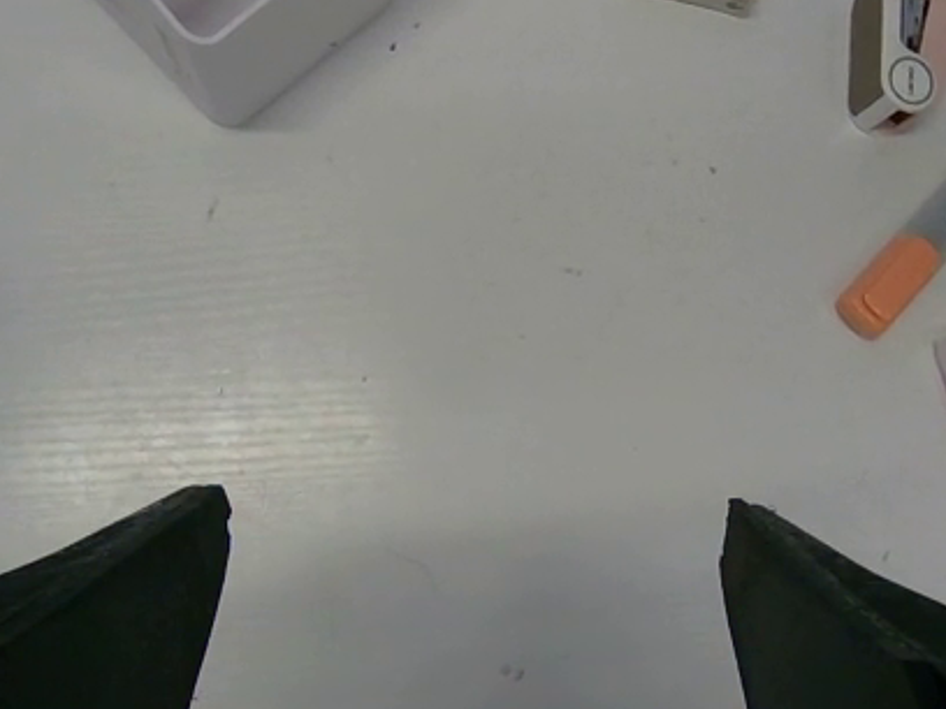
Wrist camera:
(1) Is the gripper lined up with the containers seen at (x=309, y=12) to within 4.6 centimetres? Write 1 for yes and 0 for no.
Solution: 0
